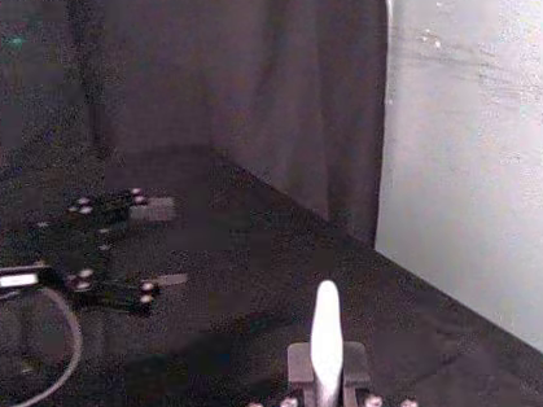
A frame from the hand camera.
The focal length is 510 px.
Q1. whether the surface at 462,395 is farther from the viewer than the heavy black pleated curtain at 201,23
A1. No

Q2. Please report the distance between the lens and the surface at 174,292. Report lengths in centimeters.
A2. 37.3 cm

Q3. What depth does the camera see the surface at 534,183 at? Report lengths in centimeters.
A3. 71.5 cm

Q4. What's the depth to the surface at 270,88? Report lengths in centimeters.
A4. 87.8 cm

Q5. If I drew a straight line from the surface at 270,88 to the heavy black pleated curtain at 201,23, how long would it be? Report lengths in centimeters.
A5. 16.1 cm

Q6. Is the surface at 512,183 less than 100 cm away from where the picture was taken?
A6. Yes

